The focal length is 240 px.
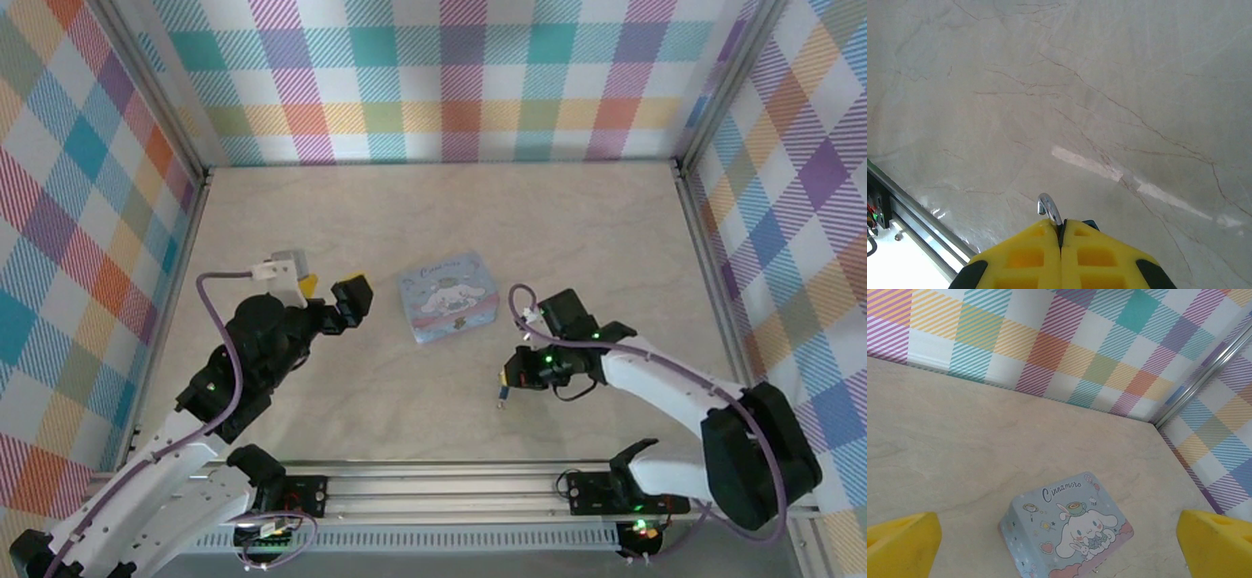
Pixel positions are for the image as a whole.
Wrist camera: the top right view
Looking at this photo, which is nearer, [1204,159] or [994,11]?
[1204,159]

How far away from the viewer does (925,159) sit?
250 mm

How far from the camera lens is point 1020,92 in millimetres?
153

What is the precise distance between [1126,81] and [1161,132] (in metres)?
0.029

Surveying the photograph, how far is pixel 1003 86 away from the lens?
161 millimetres

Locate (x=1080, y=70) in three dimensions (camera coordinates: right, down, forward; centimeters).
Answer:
(1.3, -4.0, 12.5)

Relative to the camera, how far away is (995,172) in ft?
0.609

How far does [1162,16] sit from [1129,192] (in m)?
0.083

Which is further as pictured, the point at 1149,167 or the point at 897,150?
the point at 897,150

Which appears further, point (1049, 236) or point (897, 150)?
point (897, 150)

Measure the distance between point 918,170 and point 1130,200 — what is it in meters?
0.241

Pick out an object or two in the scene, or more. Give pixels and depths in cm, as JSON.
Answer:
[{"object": "padlock", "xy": [1048, 208], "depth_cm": 9.3}]

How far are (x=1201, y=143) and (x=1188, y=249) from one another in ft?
0.172

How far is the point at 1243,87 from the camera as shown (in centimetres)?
8.8

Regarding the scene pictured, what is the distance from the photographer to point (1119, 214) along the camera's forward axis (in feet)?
0.428

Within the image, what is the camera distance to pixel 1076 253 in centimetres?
6.9

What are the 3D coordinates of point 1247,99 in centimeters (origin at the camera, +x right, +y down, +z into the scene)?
(7.2, -1.7, 8.8)

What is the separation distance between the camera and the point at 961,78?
0.185 meters
